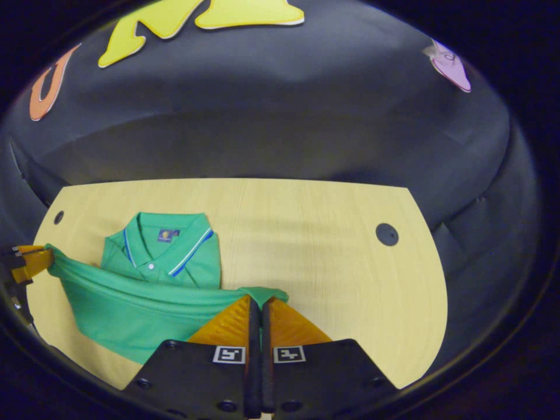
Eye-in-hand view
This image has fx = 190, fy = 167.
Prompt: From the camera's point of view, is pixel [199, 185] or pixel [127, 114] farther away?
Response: pixel [199, 185]

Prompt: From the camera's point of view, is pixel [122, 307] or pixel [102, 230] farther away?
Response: pixel [102, 230]

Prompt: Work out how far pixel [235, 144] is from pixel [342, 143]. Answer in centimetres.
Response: approximately 19.5 cm

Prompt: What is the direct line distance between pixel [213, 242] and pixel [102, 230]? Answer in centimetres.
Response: approximately 26.7 cm

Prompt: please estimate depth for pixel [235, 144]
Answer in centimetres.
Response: approximately 31.2 cm

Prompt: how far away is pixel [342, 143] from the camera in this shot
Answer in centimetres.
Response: approximately 31.6 cm

